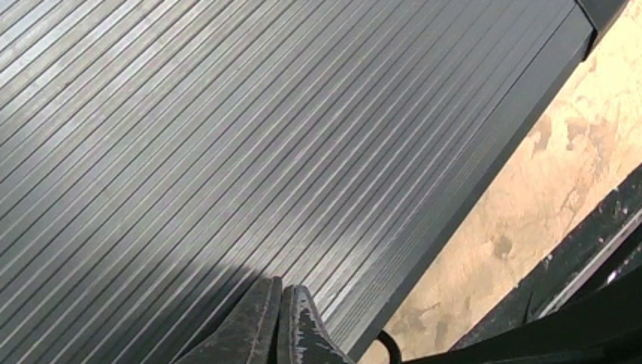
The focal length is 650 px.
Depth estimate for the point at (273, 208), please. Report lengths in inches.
The depth is 6.0 in.

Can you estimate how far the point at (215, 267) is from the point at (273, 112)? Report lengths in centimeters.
Looks like 3.8 cm.

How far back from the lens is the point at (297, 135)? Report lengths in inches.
Around 6.1 in.

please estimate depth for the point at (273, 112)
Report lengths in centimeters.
Maybe 15.2 cm.

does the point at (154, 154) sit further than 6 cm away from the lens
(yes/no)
Yes

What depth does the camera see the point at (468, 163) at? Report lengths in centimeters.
The point at (468, 163) sits about 18.5 cm away.

